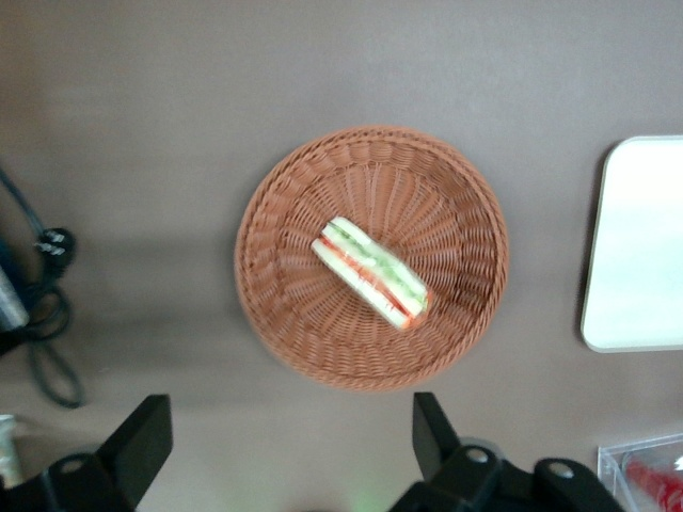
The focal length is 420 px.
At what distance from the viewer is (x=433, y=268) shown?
1.604ft

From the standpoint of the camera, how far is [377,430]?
56.4 cm

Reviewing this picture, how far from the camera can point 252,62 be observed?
432 mm

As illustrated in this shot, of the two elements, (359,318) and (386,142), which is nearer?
(386,142)

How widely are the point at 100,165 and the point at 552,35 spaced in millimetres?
510

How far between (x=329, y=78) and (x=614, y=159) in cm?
34.0

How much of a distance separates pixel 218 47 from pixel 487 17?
0.931ft

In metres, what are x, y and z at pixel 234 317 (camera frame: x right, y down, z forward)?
(-0.135, 0.068, 0.507)

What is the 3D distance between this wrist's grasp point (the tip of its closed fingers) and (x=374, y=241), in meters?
0.285

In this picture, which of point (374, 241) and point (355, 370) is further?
point (355, 370)

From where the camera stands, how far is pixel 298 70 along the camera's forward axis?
17.19 inches

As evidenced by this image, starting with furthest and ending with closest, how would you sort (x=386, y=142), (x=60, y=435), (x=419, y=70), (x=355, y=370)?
(x=60, y=435)
(x=355, y=370)
(x=419, y=70)
(x=386, y=142)

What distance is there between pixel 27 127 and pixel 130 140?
10.6cm

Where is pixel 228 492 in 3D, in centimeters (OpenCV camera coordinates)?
(-16.2, 32.4, 57.7)

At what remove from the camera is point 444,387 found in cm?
55.1

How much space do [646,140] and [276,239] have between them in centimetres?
44.1

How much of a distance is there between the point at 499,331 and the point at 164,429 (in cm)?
47.3

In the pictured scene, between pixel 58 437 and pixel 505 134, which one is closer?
pixel 505 134

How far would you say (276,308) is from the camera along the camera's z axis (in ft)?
1.552

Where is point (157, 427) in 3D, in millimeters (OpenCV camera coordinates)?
(-61, 54, 134)

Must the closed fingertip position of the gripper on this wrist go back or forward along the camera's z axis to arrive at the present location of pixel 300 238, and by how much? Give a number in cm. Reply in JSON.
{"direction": "forward", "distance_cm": 31.0}

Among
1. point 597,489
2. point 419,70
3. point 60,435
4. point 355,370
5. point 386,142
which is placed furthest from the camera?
point 60,435

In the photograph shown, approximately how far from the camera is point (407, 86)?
448 mm

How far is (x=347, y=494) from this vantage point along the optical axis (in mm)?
589

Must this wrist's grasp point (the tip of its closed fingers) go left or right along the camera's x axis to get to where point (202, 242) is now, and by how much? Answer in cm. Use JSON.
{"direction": "left", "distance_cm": 15.3}

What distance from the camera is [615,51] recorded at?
0.451m

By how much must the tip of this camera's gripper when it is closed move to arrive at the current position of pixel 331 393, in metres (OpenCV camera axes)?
(-0.005, 0.121, 0.380)
